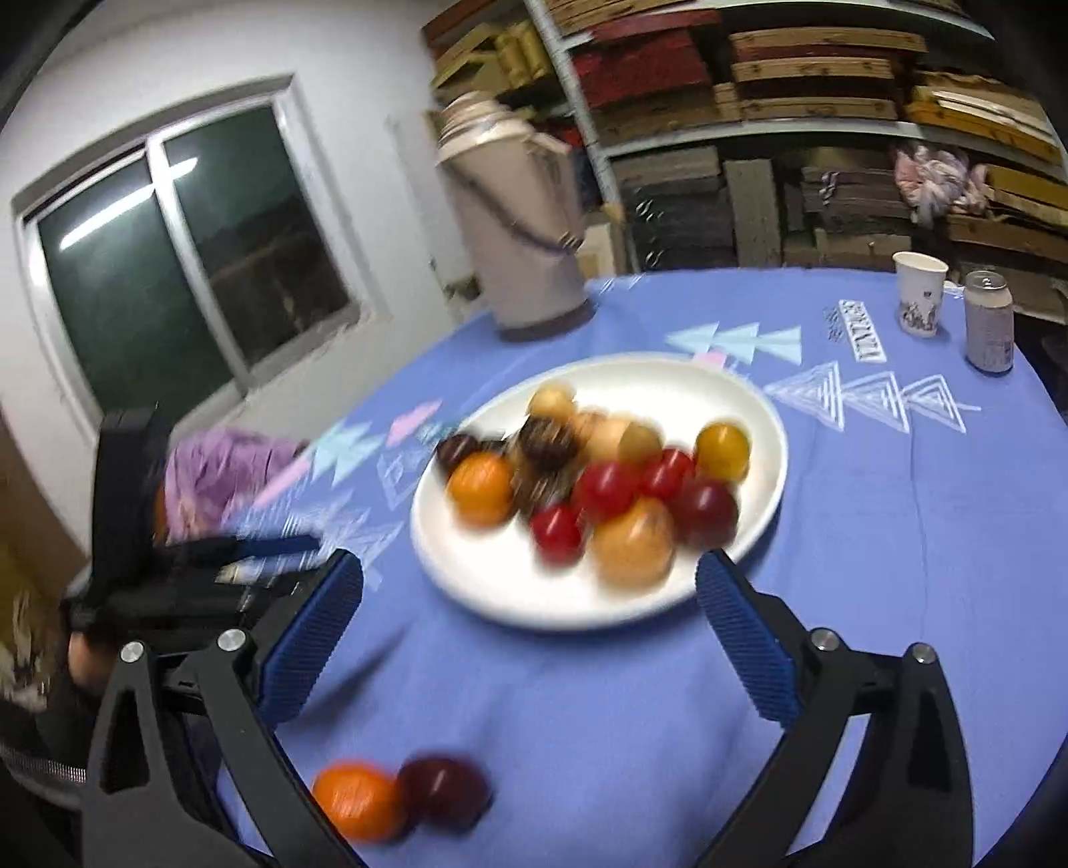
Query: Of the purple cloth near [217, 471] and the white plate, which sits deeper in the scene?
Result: purple cloth
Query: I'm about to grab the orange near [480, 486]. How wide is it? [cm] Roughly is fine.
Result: 4
